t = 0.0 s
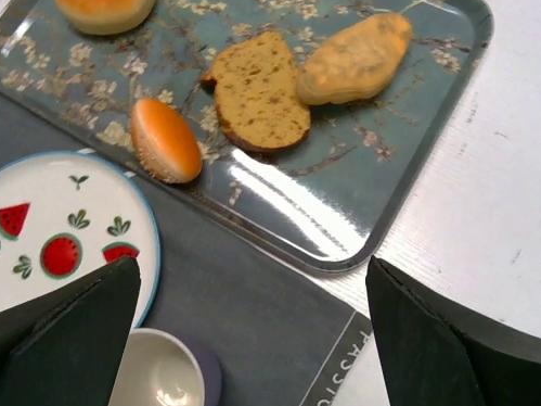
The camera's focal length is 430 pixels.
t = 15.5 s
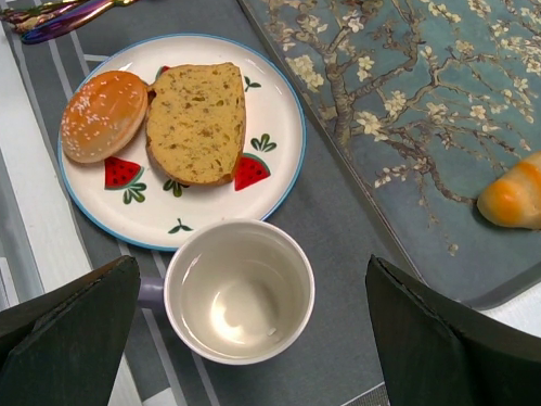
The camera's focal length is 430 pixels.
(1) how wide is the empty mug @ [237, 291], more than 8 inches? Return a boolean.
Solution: false
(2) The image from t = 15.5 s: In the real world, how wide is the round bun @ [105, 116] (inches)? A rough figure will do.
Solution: 2 inches
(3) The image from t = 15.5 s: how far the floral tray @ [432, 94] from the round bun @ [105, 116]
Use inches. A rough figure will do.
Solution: 11 inches
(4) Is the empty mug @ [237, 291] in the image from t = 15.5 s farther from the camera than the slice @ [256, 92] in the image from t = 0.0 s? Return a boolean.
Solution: false
